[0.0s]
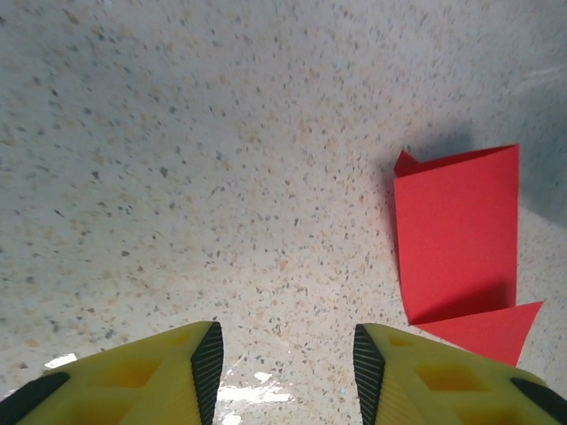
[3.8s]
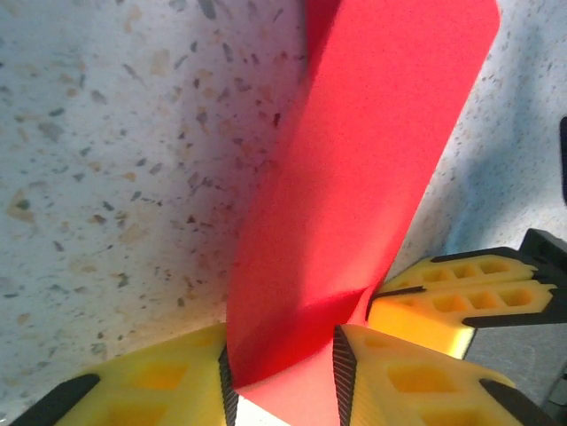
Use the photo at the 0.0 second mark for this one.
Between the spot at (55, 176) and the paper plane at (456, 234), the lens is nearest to the spot at (55, 176).
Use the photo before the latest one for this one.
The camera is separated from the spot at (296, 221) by 18.9 centimetres.
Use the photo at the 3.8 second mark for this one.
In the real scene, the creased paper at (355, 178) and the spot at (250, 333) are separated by 5.5 centimetres, point to point.
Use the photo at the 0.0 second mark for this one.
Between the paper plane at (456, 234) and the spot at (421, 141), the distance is 6.6 centimetres.
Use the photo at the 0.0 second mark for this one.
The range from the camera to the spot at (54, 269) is 13.9 centimetres.
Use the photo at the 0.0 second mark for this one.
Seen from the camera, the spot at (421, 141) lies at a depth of 23.3 centimetres.
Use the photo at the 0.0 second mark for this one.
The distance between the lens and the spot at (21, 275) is 13.4 centimetres.
